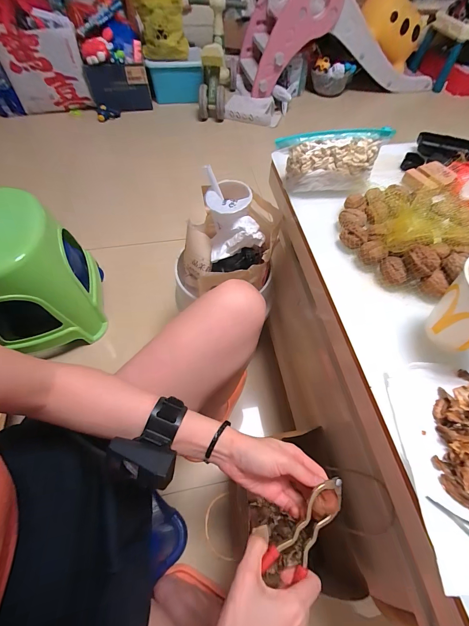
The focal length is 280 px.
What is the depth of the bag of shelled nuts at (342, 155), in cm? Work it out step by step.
Edge pixels: (274, 142), (394, 135)
True size ≈ 19.5 cm
Size in pixels = sqrt((394 - 274)^2 + (142 - 135)^2) = 120 px
Depth = focal length * true size / size in pixels = 280 * 19.5 / 120 = 45.5 cm
